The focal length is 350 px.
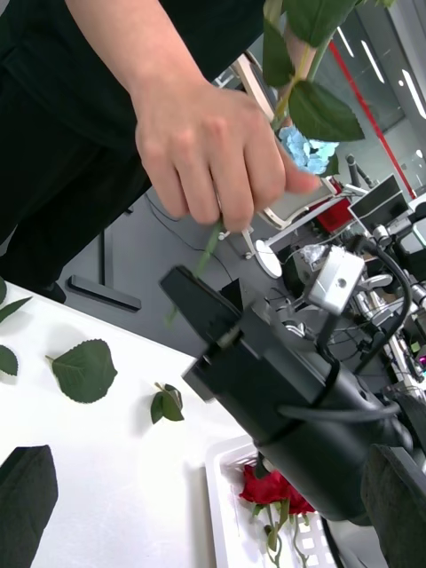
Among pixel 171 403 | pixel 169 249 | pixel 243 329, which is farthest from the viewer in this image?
pixel 169 249

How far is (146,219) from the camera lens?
7.821ft

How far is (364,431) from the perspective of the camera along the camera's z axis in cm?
20.6

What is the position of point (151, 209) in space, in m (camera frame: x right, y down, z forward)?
(-0.429, -0.541, 2.504)

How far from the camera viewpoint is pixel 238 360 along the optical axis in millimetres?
203

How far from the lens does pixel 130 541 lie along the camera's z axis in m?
0.44

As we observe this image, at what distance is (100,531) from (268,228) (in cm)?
406.2

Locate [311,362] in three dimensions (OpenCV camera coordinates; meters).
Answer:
(0.064, 0.050, 0.223)

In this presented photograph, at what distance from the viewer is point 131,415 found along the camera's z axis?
53.5 centimetres

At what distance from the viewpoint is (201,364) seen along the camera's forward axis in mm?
213

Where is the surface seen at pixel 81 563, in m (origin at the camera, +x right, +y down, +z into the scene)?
(-0.145, 0.311, 0.384)

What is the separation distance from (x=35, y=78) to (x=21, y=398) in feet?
1.54

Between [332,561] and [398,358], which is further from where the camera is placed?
[398,358]

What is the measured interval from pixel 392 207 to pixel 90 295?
2678mm

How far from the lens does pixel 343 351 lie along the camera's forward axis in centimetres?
383.0

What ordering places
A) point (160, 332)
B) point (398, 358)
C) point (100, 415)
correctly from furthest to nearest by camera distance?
point (398, 358)
point (160, 332)
point (100, 415)

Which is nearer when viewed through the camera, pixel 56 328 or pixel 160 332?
pixel 56 328

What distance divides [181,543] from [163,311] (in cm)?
156.0

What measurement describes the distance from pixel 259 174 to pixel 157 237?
221.2 centimetres

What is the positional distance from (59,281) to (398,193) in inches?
110.45

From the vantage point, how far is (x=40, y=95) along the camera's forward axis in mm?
542

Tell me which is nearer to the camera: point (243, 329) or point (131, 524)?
point (243, 329)

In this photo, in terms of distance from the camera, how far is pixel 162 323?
1.96 m
